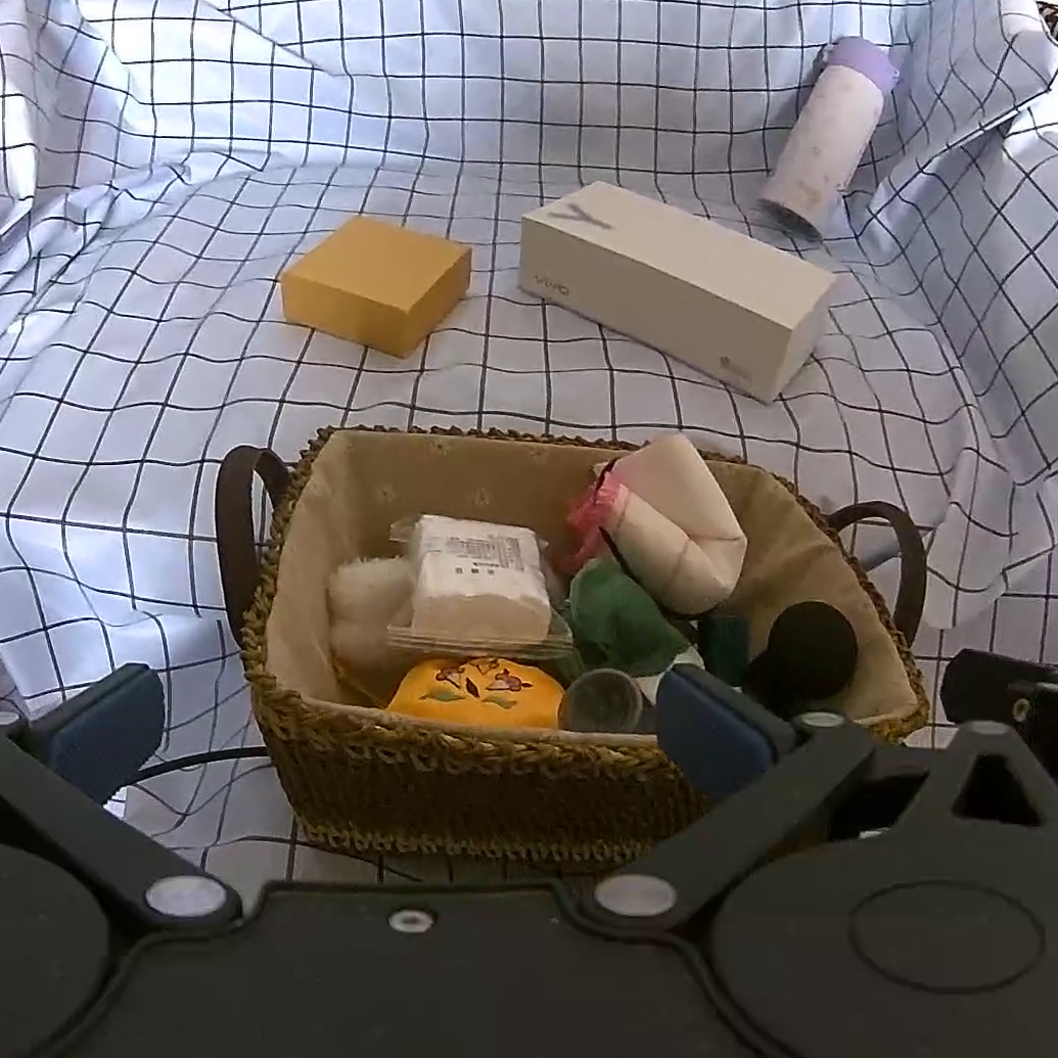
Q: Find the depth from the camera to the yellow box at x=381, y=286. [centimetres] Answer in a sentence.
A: In camera coordinates, the yellow box at x=381, y=286 has a depth of 41.9 cm.
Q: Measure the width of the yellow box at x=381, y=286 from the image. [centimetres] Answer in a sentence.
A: The yellow box at x=381, y=286 measures 9.5 cm across.
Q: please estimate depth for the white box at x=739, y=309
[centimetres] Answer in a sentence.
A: The white box at x=739, y=309 is at a depth of 37.0 cm.
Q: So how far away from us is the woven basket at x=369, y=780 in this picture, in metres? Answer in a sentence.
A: In camera coordinates, the woven basket at x=369, y=780 has a depth of 0.206 m.
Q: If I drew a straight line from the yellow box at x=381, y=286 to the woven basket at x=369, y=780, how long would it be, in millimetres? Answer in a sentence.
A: The vector from the yellow box at x=381, y=286 to the woven basket at x=369, y=780 has a length of 291 mm.
